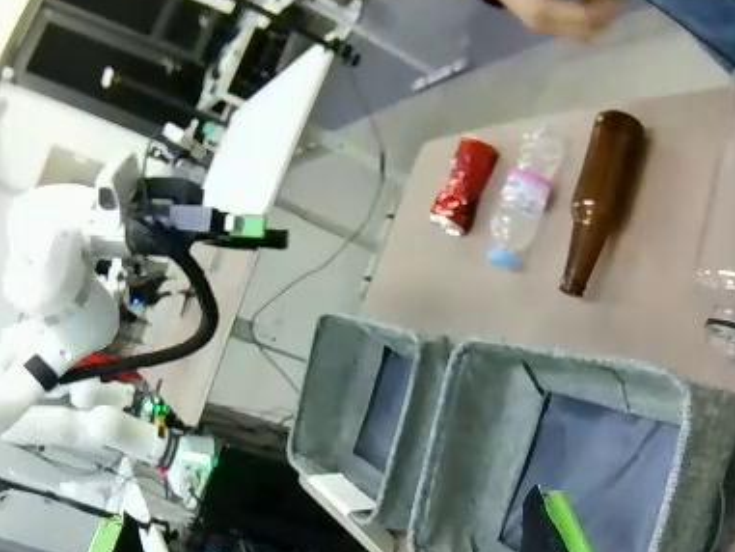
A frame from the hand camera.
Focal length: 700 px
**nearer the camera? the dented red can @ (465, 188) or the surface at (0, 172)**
dented red can @ (465, 188)

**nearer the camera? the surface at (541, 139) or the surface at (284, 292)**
surface at (541, 139)

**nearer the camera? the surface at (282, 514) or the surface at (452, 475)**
surface at (452, 475)

